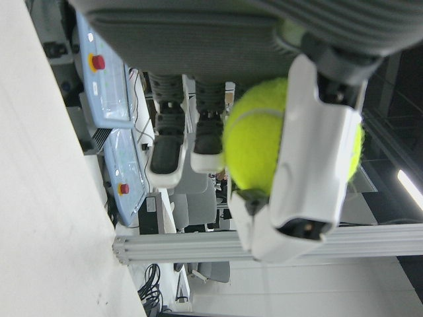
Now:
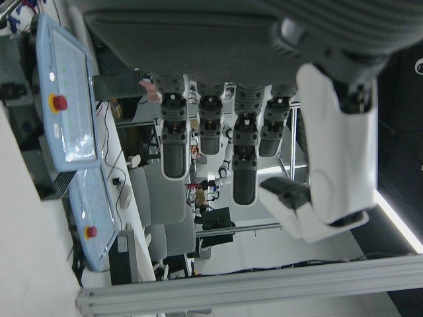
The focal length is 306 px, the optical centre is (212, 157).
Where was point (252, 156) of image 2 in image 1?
moved
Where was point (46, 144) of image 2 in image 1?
[86, 101]
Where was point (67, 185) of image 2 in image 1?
[103, 143]
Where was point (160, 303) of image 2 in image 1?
[188, 251]
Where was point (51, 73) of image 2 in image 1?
[89, 34]
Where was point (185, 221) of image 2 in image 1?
[207, 193]
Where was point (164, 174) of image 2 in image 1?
moved
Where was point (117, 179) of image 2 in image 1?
[145, 144]
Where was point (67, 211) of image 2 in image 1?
[101, 168]
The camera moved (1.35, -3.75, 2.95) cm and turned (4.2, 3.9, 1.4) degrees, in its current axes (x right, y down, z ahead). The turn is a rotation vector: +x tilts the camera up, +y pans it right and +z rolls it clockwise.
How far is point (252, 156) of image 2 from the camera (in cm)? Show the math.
Same point in image 1: it moved, so can't triangulate
Depth ≈ 20.7 cm
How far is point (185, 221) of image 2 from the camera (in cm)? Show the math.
Same point in image 1: (207, 193)
Lens distortion: small
With the camera's turn undone = (207, 193) rotated by (-4.2, -3.9, -1.4) degrees = (187, 217)
Parallax in y = 217 − 221 = -4 px, too small to triangulate
Depth ≈ 229.3 cm
